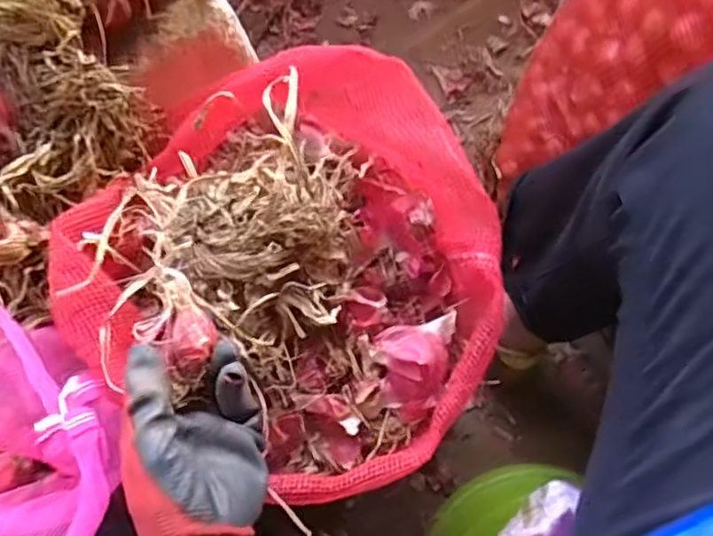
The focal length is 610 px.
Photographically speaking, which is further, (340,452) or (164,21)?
(164,21)

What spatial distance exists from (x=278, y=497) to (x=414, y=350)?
141 millimetres

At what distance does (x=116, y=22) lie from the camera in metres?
0.54

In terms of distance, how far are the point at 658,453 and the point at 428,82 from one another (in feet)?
2.21

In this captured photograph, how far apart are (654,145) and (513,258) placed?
0.28 m

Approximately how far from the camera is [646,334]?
1.241 feet

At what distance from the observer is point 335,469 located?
0.45 meters

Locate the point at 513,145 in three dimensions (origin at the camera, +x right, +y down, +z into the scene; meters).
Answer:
(0.199, -0.156, 0.773)

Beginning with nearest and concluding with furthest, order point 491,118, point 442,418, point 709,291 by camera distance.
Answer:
point 709,291 < point 442,418 < point 491,118

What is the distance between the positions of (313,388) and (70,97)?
0.30 metres

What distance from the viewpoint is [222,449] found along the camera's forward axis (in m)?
0.38

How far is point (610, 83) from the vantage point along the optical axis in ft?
1.89

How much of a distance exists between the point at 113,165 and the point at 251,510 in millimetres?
319

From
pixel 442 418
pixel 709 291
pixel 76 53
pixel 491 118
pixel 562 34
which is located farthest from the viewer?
pixel 491 118

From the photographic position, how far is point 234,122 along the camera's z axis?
50.6 cm

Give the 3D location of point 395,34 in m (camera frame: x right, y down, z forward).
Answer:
(0.060, -0.357, 0.928)

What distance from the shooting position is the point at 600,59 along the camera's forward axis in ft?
1.90

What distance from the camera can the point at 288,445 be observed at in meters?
0.46

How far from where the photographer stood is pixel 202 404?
38.5cm

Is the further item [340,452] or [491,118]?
[491,118]

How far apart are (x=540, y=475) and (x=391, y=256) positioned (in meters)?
0.35

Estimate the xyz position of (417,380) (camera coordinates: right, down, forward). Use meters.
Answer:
(0.045, 0.084, 0.453)

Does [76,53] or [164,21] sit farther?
[164,21]
